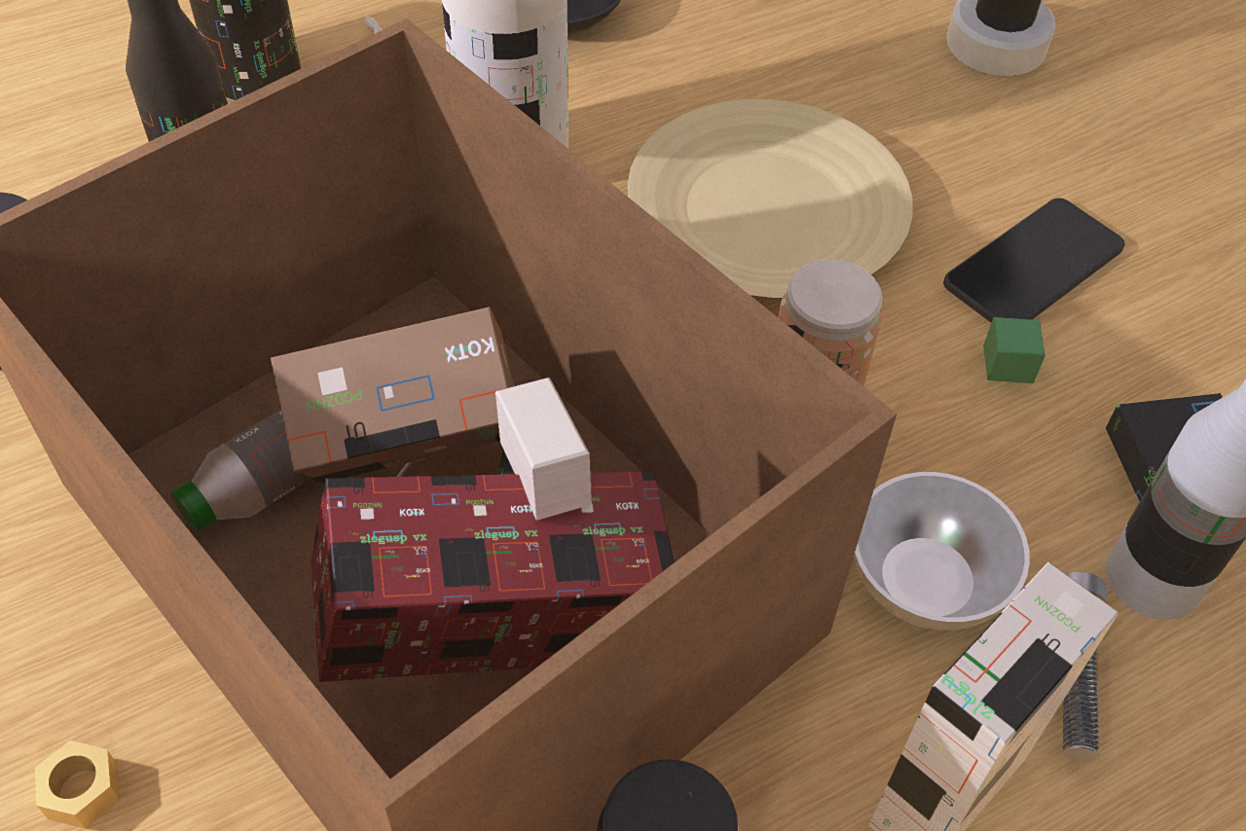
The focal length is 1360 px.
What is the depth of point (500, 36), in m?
0.932
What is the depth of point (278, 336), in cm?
92.3
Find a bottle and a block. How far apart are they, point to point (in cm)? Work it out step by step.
Bottle: pixel (240, 476), depth: about 83.4 cm
Block: pixel (544, 448), depth: about 66.7 cm
Difference in the image plane: about 19.7 cm
Depth difference = 83.4 - 66.7 = 16.7 cm
Straight-line distance = sqrt(difference in the image plane^2 + depth difference^2) = sqrt(19.7^2 + 16.7^2) = 25.8 cm
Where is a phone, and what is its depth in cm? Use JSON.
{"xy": [1034, 263], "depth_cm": 101.5}
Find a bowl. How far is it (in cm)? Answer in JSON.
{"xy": [940, 551], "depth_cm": 86.4}
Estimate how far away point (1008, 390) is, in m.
0.951
